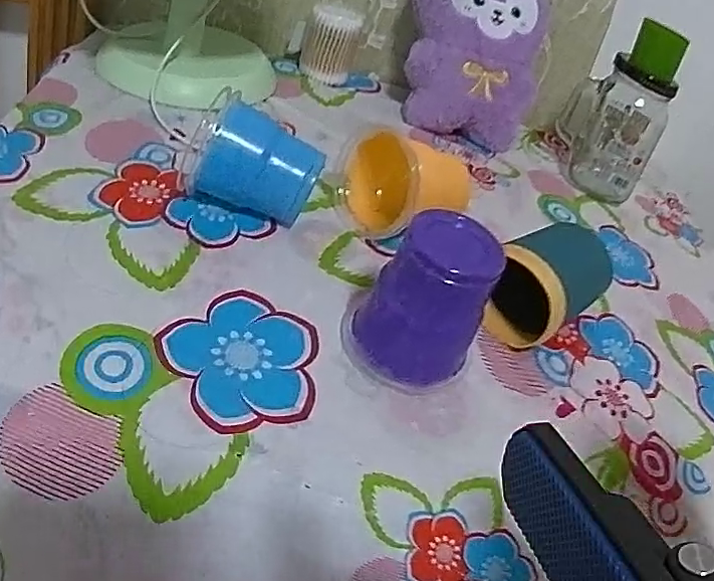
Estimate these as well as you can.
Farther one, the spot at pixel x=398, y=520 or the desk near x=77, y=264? the desk near x=77, y=264
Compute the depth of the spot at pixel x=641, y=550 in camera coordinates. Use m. about 0.079 m
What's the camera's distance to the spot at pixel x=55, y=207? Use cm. about 35.4 cm
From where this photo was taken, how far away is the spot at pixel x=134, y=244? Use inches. about 13.9 in
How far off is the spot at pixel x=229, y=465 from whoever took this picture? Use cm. about 26.8 cm
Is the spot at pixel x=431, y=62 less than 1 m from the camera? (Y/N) Y
